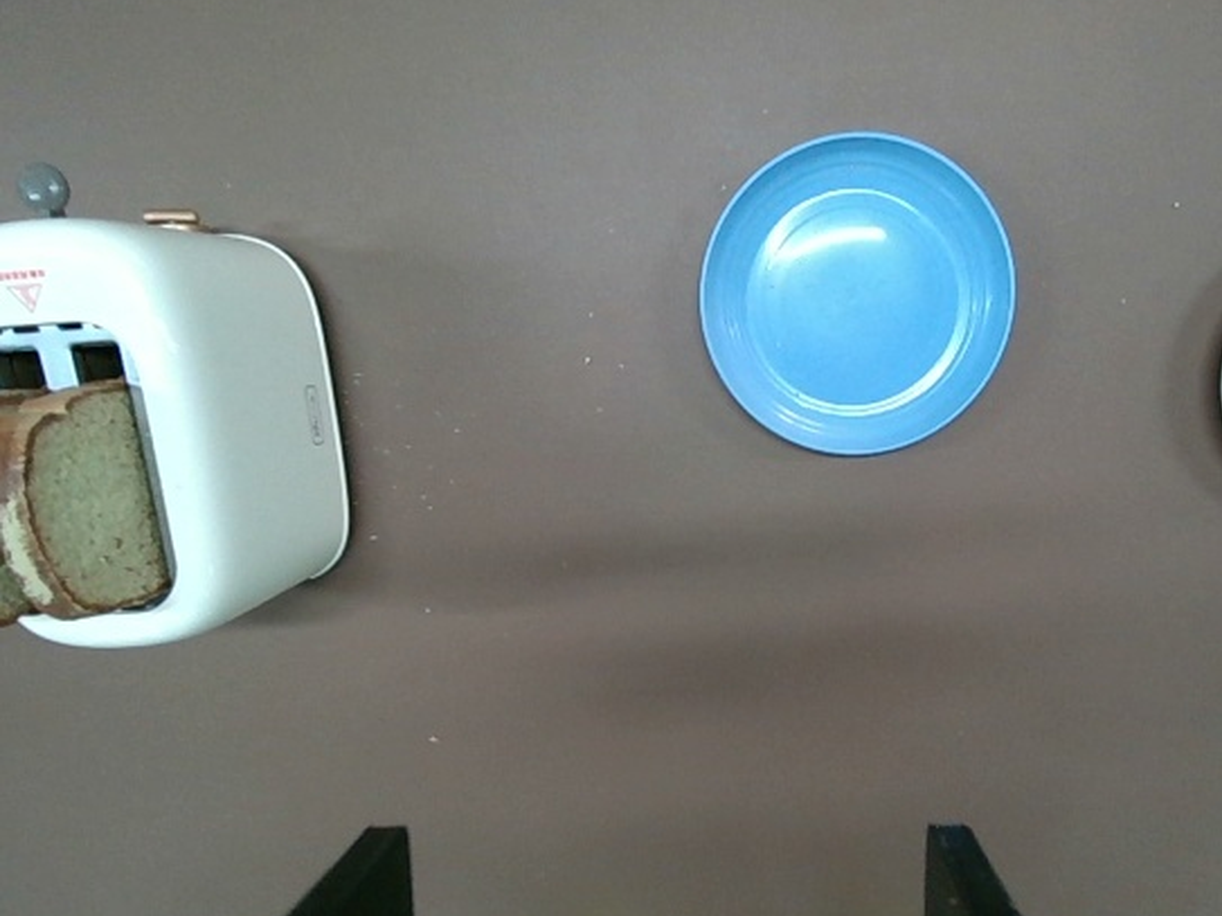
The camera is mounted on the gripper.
In OpenGL-style texture coordinates with v = 0 at the bottom of the image, which has the greater v, the white toaster seen at (208, 318) or the slice seen at (82, 543)?
The white toaster

Hooking the slice seen at (82, 543) and towing it leftward across the picture would take it which way, toward the centre or away from the centre?
Away from the centre

If you index the photo as a matrix with rows counted from the top, does the white toaster seen at (208, 318) sit in a later row than the slice seen at (82, 543)?
No

Panning which way, left or right, would be sensible if you want the white toaster seen at (208, 318) centred in the shot?
Left

